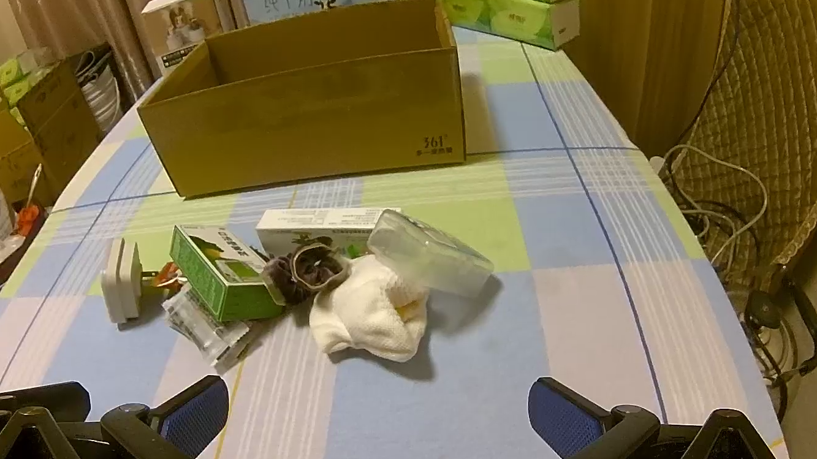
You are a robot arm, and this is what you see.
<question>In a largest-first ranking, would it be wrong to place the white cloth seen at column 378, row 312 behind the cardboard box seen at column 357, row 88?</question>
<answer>no</answer>
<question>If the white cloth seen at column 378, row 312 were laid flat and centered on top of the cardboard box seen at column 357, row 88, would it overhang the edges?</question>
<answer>no</answer>
